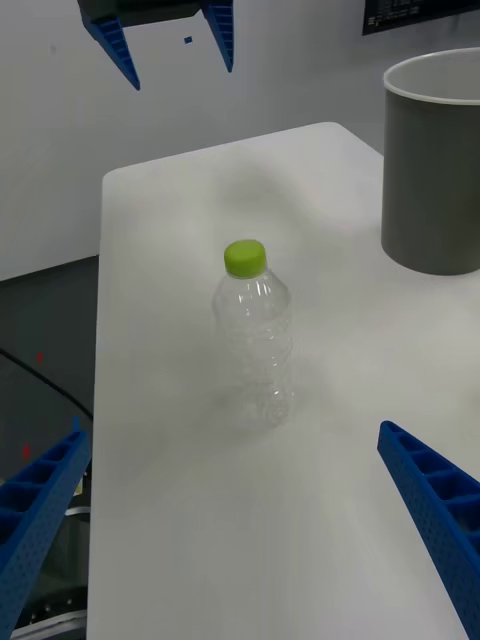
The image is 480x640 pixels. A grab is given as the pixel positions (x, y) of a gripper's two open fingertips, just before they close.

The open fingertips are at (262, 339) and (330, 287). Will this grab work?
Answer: No

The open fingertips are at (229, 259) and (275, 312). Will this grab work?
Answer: Yes

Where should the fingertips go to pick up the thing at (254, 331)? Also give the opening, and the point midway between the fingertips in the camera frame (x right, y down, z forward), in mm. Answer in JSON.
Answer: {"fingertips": [[211, 306], [275, 260]], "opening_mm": 72, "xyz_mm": [7, -32, 309]}

